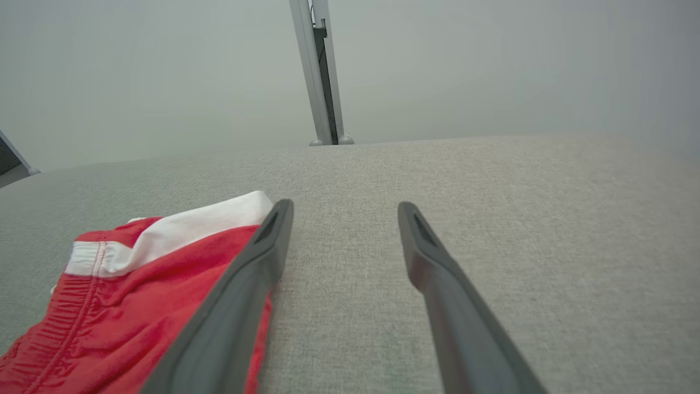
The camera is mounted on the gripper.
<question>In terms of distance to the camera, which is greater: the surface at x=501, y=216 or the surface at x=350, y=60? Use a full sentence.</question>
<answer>Looking at the surface at x=501, y=216 and the surface at x=350, y=60, the one further back is the surface at x=350, y=60.</answer>
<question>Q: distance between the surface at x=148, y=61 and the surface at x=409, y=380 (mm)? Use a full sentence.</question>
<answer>The surface at x=148, y=61 and the surface at x=409, y=380 sit about 793 mm from each other.</answer>
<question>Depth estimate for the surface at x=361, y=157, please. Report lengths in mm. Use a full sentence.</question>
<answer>The surface at x=361, y=157 appears at a camera distance of 335 mm.</answer>
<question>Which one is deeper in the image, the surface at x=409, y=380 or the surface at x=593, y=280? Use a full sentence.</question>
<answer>For the surface at x=593, y=280 versus the surface at x=409, y=380, the deeper object is the surface at x=593, y=280.</answer>
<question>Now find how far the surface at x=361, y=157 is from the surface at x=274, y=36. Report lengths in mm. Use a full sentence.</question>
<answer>The vector from the surface at x=274, y=36 to the surface at x=361, y=157 has a length of 405 mm.</answer>
